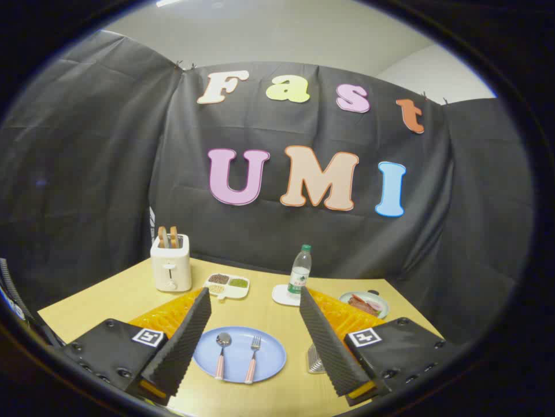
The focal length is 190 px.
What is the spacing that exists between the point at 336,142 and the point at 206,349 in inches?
40.26

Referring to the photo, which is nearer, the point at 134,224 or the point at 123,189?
the point at 123,189

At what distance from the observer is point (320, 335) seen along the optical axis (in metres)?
0.086

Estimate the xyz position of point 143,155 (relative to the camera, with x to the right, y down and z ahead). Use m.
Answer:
(-0.716, -0.344, 0.806)

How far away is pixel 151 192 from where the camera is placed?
0.899 metres

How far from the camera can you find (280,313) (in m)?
0.509

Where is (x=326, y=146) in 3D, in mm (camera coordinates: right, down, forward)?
(242, -343, 849)

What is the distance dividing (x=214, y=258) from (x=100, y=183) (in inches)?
29.69

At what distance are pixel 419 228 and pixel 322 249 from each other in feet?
1.902

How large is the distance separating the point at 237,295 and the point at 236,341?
222 millimetres

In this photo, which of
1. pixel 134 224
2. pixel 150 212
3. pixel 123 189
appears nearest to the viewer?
pixel 123 189

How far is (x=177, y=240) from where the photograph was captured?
1.863ft

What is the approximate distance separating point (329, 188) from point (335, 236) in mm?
267

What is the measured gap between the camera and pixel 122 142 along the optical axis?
26.29 inches

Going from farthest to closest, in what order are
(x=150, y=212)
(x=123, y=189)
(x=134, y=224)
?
1. (x=150, y=212)
2. (x=134, y=224)
3. (x=123, y=189)

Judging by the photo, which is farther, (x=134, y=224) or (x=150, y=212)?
(x=150, y=212)

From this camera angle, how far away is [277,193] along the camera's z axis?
886mm

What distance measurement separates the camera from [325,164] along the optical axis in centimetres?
85.9

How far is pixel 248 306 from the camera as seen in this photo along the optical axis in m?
0.526

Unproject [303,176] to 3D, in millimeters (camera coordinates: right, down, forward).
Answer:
(121, -169, 870)

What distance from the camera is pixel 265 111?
84.6 cm

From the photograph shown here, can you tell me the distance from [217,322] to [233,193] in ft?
2.150
